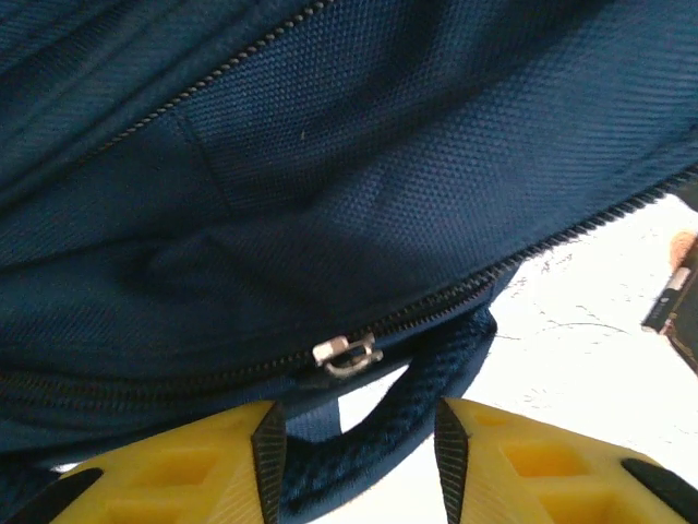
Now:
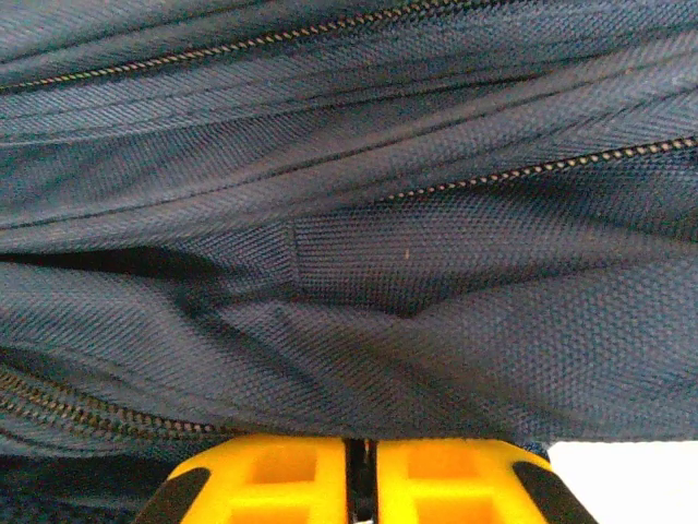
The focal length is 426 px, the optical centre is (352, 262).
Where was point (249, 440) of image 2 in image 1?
on the gripper
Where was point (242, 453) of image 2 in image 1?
on the gripper
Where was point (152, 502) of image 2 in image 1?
on the gripper
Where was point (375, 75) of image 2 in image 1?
out of view
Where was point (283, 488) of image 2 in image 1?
on the gripper
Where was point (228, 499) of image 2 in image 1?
on the gripper
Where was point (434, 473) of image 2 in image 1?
on the gripper
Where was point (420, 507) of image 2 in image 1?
on the gripper
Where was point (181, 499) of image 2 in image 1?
on the gripper
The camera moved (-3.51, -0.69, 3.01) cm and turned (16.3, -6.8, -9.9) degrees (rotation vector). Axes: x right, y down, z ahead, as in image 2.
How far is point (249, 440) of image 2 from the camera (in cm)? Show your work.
Match in image 1: it moves with the camera, so can't triangulate
Depth by eye ≈ 7.2 cm
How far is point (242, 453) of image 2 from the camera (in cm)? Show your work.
Match in image 1: it moves with the camera, so can't triangulate
Depth by eye ≈ 6.8 cm
